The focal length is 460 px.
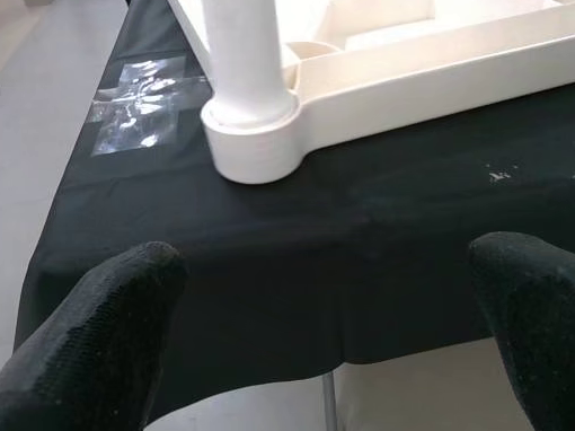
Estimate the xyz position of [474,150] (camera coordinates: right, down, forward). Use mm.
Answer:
(98, -34, 236)

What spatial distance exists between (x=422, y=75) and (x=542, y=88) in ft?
0.275

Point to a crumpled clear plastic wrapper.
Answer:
[143,110]

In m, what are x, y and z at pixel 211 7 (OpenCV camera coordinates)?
(-0.033, -0.092, 0.199)

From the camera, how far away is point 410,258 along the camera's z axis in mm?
214

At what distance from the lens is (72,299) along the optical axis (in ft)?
0.247

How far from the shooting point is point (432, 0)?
0.388 meters

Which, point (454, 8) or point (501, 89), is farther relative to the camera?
point (454, 8)

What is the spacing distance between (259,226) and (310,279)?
3.4cm

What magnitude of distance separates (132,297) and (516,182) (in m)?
0.197

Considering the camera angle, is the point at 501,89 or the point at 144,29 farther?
the point at 144,29

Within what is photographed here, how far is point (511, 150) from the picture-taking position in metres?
0.233

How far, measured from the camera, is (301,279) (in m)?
0.213

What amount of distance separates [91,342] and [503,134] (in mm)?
237

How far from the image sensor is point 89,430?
64 millimetres

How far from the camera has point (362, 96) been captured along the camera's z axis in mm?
236

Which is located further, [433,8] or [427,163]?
[433,8]

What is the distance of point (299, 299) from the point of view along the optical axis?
0.217 meters
